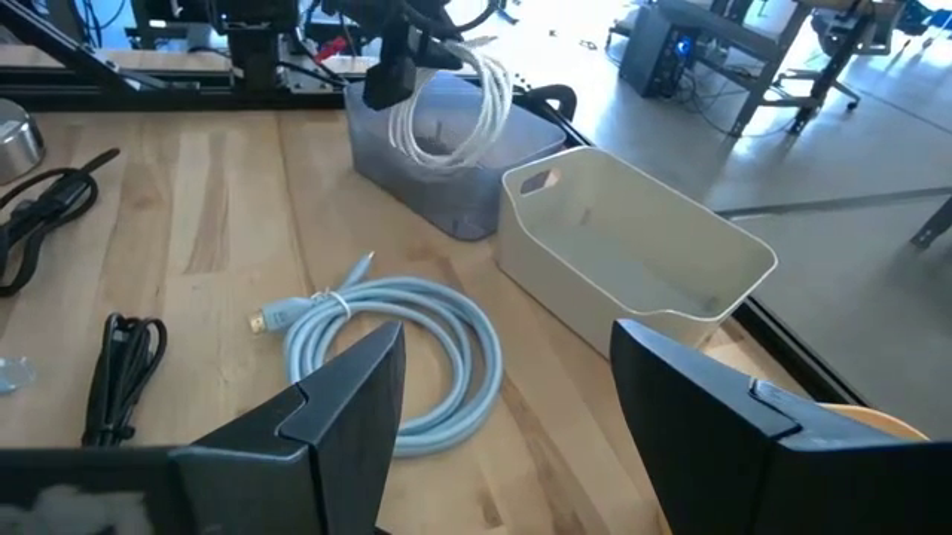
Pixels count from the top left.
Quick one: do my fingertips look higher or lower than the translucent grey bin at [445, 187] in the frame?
Lower.
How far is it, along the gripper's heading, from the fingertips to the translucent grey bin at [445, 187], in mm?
Around 329 millimeters.
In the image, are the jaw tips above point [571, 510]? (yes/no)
Yes.
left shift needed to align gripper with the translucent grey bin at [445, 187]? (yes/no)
Yes.
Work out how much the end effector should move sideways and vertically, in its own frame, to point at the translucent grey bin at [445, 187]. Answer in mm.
35 millimeters left, then 31 millimeters down.
